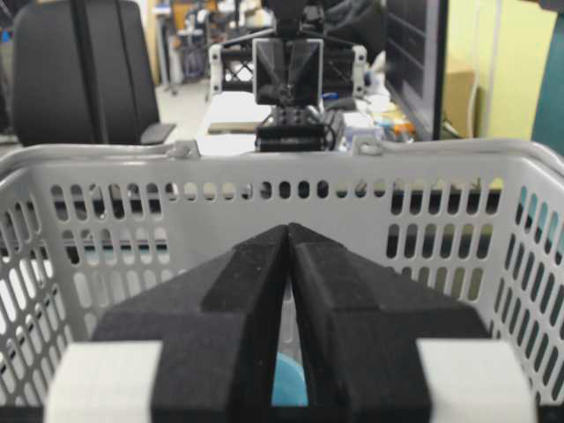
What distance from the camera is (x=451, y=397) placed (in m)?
0.07

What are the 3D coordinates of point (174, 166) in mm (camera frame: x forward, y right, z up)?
(443, -81, 42)

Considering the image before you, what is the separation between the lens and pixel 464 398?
0.07m

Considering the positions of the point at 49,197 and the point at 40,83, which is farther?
the point at 40,83

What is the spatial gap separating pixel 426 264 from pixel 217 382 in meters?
0.44

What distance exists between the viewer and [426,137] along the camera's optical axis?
1.22 m

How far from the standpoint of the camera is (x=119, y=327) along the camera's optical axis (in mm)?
80

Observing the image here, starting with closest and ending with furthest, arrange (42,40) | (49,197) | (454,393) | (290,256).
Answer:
(454,393) → (290,256) → (49,197) → (42,40)

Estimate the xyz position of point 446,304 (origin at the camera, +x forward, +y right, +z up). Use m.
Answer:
(0.088, 0.026, -0.013)

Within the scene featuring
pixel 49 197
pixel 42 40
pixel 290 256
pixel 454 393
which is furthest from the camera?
pixel 42 40

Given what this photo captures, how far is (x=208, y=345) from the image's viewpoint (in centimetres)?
7.9

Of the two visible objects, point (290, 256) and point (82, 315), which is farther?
point (82, 315)

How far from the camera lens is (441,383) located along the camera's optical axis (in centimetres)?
7.4

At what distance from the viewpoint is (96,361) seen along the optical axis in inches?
2.98

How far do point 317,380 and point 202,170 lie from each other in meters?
0.35

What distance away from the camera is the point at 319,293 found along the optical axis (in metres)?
0.10

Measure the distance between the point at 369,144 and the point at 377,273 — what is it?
14.35 inches

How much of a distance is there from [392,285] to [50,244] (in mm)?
426

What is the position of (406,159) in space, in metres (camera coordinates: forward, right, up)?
(0.455, 0.102, 0.048)

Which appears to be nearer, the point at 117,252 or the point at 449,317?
the point at 449,317

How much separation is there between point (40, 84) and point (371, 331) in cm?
173.1

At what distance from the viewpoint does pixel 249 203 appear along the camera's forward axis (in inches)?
18.38

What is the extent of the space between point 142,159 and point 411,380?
393 mm
